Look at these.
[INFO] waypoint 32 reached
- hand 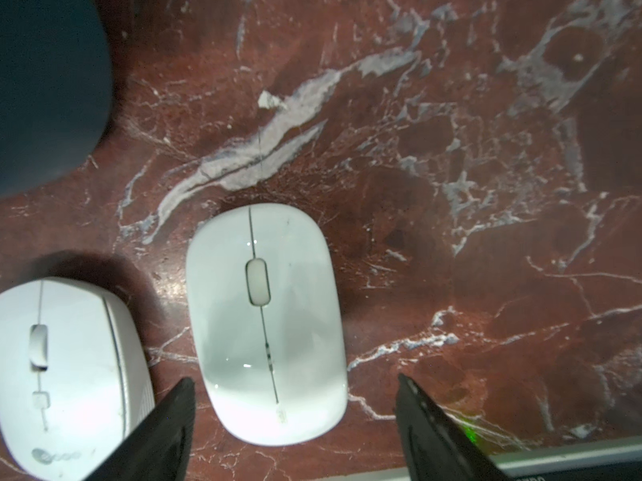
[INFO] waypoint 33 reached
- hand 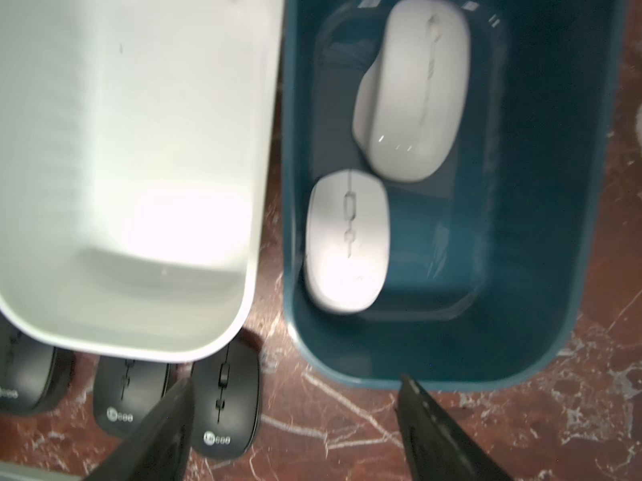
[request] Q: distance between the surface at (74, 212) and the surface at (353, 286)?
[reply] 8.6 in
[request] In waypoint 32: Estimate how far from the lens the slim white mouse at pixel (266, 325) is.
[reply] 3.9 in
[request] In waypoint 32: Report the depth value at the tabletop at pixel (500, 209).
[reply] 4.8 in
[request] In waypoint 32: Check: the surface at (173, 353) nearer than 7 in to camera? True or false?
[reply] True
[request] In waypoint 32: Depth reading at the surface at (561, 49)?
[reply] 4.1 in
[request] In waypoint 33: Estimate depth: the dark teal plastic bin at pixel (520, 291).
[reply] 7.6 in
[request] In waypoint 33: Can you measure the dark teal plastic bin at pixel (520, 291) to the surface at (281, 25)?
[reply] 8.3 in
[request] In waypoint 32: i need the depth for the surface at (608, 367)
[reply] 6.1 in
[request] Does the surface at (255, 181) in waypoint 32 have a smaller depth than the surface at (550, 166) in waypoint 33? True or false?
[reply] True
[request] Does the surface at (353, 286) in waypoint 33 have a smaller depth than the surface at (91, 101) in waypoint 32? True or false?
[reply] False
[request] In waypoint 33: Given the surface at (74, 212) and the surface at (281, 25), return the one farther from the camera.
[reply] The surface at (74, 212)
